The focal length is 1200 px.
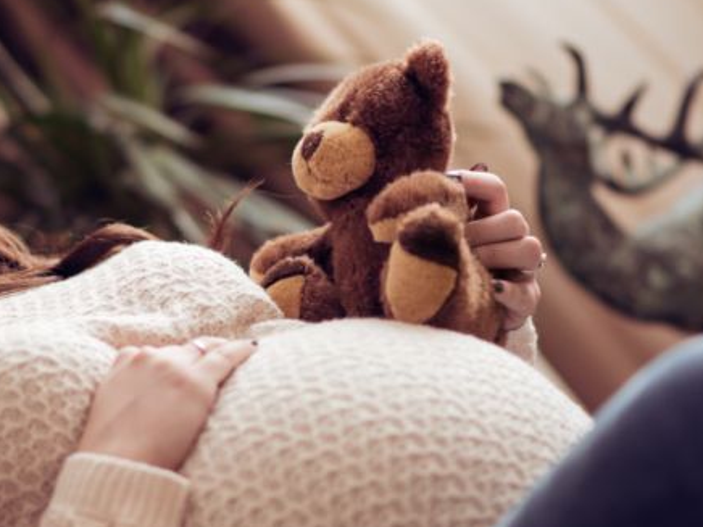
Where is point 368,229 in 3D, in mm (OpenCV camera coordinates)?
(12, -24, 861)

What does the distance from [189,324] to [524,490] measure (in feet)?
1.01

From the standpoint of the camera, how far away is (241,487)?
70 cm

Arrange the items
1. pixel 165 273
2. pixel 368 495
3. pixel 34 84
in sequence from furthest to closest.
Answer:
pixel 34 84 → pixel 165 273 → pixel 368 495

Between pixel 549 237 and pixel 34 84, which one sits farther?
pixel 34 84

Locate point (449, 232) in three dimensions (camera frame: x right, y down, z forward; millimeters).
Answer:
(63, -20, 787)

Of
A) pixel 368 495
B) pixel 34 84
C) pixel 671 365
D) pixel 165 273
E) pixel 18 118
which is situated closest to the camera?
pixel 671 365

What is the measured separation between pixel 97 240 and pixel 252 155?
75cm

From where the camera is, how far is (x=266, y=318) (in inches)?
37.5

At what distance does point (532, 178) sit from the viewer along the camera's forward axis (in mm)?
1811

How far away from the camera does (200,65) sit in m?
1.95

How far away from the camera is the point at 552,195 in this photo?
163cm

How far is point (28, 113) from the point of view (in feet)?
5.15

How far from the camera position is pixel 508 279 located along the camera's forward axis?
0.94 meters

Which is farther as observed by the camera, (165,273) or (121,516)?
(165,273)

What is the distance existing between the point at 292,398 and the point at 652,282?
993mm

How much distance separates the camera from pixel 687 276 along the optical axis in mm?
1621

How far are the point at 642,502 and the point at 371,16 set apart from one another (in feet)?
4.65

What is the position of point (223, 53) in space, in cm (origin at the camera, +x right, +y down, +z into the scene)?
(-21, -35, 197)

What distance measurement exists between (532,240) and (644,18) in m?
1.22

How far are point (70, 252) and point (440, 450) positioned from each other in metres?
0.52

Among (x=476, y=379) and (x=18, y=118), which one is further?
(x=18, y=118)

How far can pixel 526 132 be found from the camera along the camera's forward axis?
5.28 feet
